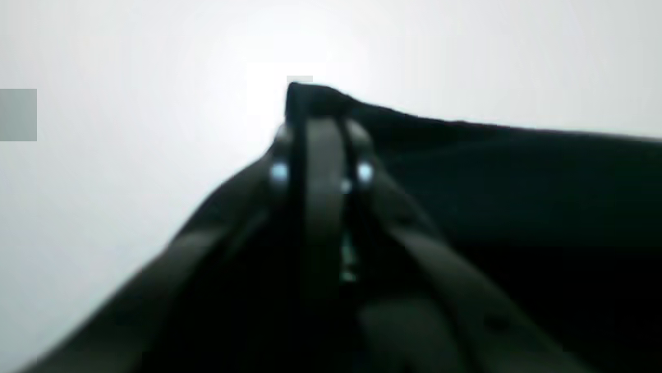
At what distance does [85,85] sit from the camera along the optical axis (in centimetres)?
18.9

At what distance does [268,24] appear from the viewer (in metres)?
0.20

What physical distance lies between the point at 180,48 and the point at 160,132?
0.134 feet

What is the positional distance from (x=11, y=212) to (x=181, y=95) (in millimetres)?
83

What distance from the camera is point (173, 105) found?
0.624ft

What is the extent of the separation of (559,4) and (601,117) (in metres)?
0.06

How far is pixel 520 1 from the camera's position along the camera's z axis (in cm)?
21.9

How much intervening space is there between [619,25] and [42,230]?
278mm

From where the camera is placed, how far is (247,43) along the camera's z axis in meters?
0.20

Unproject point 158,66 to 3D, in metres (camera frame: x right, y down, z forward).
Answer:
(-0.077, -0.054, 0.194)

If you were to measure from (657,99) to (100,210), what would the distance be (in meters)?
0.25

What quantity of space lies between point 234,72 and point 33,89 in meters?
0.09

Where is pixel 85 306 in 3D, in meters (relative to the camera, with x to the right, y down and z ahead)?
(-0.095, 0.046, 0.167)

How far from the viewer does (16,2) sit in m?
0.20

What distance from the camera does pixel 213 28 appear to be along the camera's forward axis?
20.1cm

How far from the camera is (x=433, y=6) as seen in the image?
21.4 centimetres

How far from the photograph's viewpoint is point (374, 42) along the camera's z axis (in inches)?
8.12

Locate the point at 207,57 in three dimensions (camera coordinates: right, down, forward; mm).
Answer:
(-56, -58, 197)
